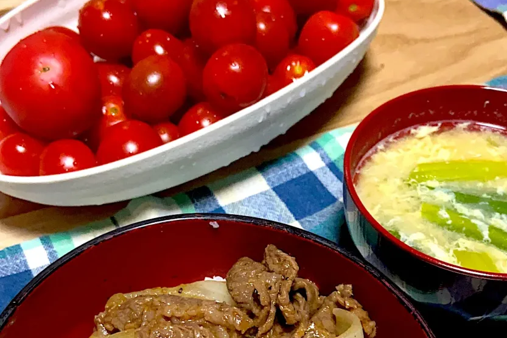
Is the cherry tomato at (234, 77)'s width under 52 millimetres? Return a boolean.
true
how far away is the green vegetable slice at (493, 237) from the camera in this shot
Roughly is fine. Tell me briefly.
About 382 millimetres from the camera.
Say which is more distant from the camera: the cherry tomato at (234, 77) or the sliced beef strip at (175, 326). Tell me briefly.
The cherry tomato is further away.
